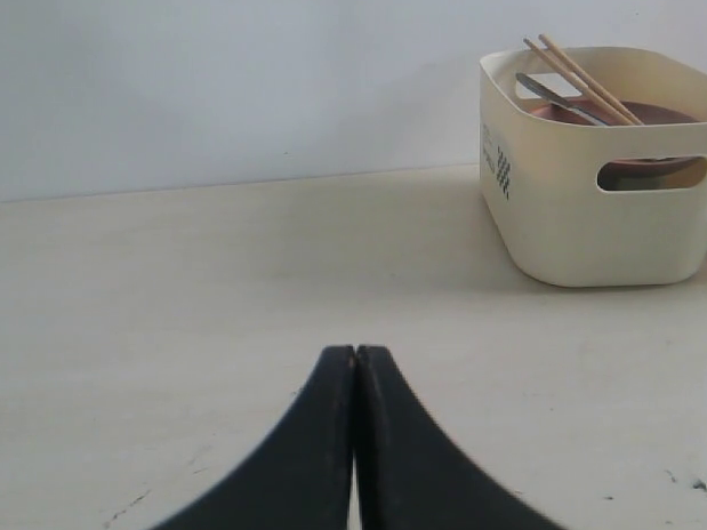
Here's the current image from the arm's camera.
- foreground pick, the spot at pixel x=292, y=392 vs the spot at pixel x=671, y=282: the spot at pixel x=292, y=392
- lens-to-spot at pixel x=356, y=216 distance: 59 centimeters
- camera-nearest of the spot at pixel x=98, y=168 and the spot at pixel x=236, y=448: the spot at pixel x=236, y=448
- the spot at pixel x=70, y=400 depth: 39 centimeters
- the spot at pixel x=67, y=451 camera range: 36 centimeters
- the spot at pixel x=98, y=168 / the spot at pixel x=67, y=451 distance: 40 centimeters
